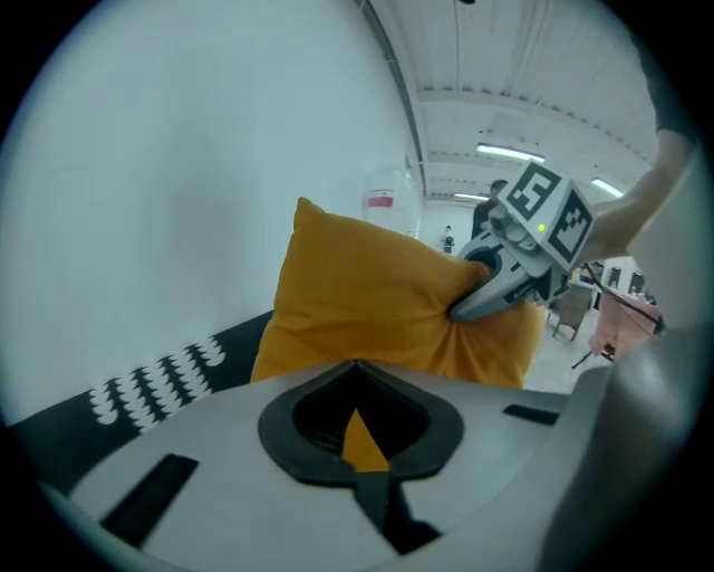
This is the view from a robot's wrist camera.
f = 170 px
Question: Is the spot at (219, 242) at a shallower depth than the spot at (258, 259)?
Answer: yes

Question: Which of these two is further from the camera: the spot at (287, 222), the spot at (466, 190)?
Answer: Between the spot at (287, 222) and the spot at (466, 190), the object deeper in the scene is the spot at (466, 190).

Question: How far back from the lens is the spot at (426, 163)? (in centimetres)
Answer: In camera coordinates, the spot at (426, 163) has a depth of 325cm.

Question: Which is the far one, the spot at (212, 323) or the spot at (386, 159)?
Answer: Between the spot at (212, 323) and the spot at (386, 159), the greater distance from the camera belongs to the spot at (386, 159).

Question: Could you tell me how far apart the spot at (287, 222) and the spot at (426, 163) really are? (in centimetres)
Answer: A string stretched from the spot at (287, 222) to the spot at (426, 163) would measure 416cm.

